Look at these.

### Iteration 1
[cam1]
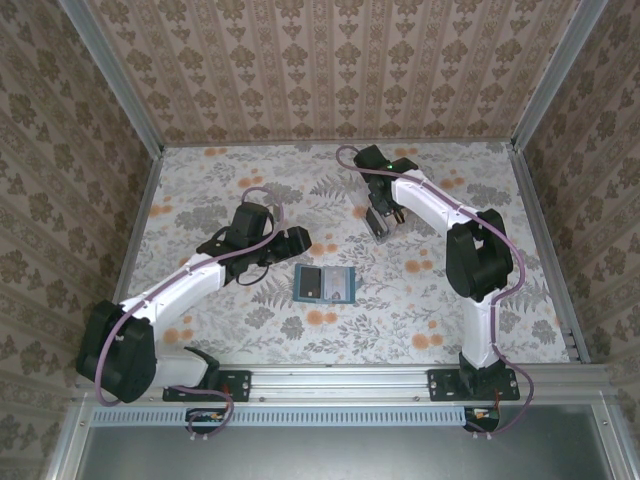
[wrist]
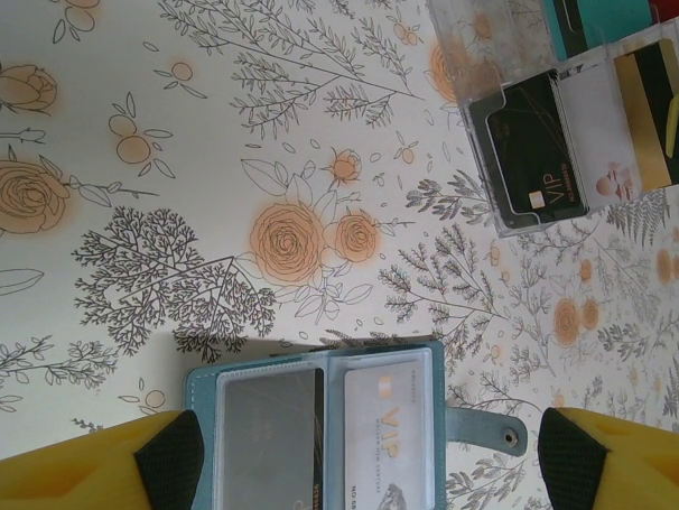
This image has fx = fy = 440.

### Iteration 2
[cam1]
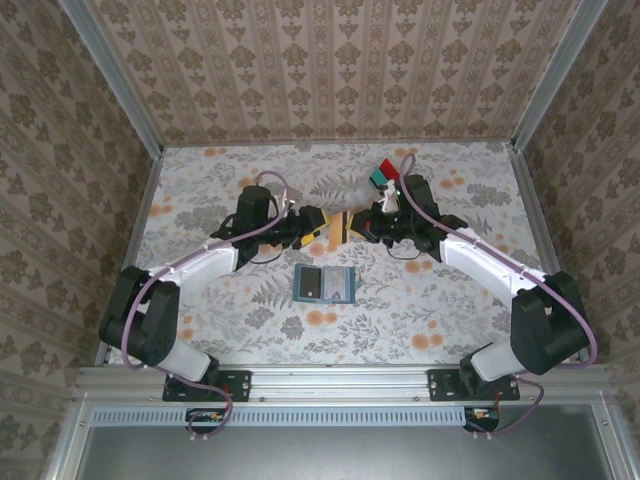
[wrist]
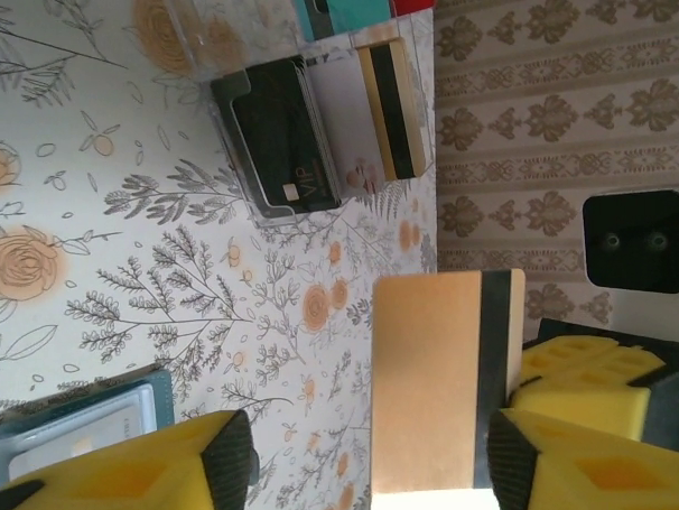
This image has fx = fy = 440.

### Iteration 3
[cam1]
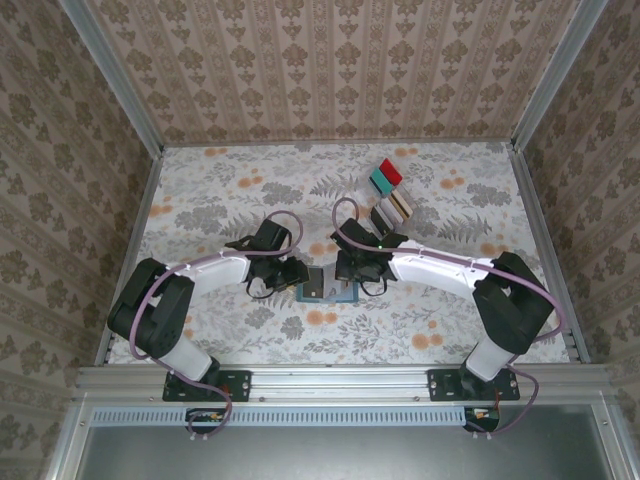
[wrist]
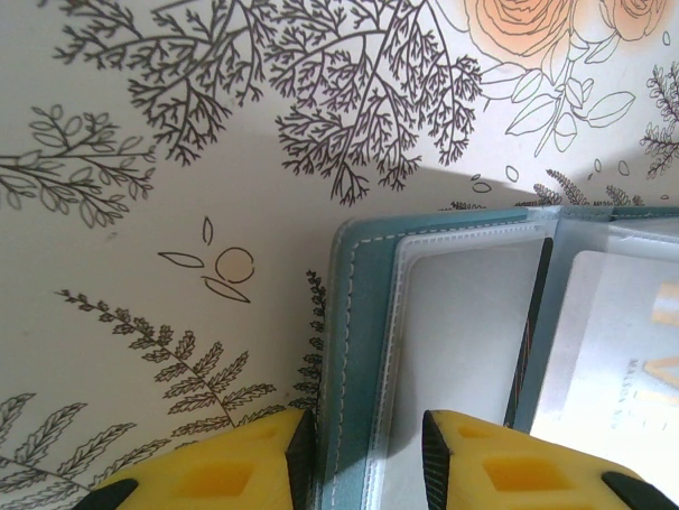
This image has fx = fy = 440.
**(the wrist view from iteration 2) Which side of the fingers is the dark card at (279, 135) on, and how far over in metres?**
Left: 0.052 m.

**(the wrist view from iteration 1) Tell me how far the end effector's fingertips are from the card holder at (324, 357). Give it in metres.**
0.128 m.

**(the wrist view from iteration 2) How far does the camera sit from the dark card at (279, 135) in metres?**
0.264 m.

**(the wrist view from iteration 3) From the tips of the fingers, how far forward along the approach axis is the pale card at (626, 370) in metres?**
0.024 m.

